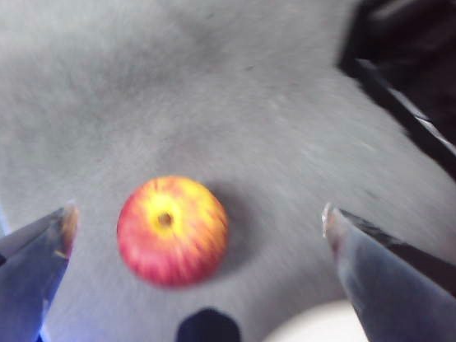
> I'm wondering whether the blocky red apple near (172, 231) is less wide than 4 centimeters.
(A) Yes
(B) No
(B)
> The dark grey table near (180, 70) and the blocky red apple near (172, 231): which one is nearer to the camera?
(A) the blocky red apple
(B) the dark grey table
(A)
